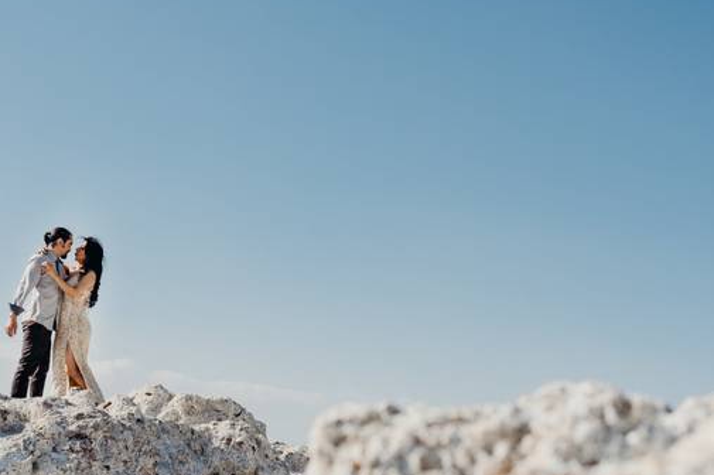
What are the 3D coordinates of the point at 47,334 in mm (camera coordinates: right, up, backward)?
(-3412, -1075, -10426)

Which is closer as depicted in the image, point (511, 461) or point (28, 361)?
point (511, 461)

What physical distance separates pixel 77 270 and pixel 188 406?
2561mm

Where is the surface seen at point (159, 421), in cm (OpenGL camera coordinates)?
(-159, -150, -758)

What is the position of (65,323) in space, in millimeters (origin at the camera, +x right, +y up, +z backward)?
(-3219, -953, -10447)

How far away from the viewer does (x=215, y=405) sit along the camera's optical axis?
30.3 feet

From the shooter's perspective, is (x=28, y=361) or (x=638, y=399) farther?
(x=28, y=361)

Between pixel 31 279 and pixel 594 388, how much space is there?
9227 millimetres

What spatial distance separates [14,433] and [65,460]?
51cm

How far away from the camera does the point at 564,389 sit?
2.35m

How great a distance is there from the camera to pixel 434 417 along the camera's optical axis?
239 centimetres

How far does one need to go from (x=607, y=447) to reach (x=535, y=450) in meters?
0.17

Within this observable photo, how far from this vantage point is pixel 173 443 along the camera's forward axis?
7567 mm

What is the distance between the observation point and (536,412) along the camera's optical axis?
2.29 meters

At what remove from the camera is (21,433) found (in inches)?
266

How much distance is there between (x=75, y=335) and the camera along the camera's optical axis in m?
10.5

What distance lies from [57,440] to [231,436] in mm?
1950

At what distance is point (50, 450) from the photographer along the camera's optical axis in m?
6.66

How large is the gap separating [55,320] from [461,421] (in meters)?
8.90

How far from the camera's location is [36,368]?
406 inches
